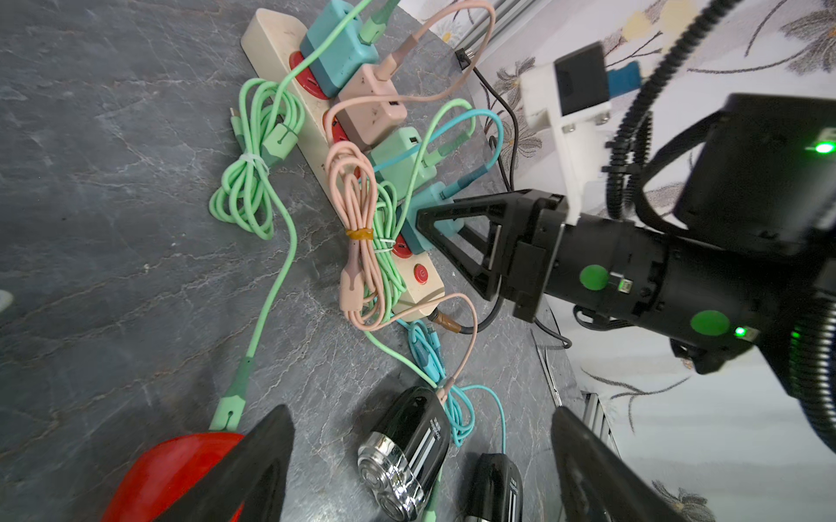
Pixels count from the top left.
Ignoring sideways offset, the black shaver seen at column 405, row 451 is ahead of the fingertips along the approach axis by 5.0 centimetres.
The tool-frame vertical offset from the gripper line to the black shaver seen at column 405, row 451 comes out to 9.6 centimetres down.
The black shaver seen at column 405, row 451 lies to the gripper's left.
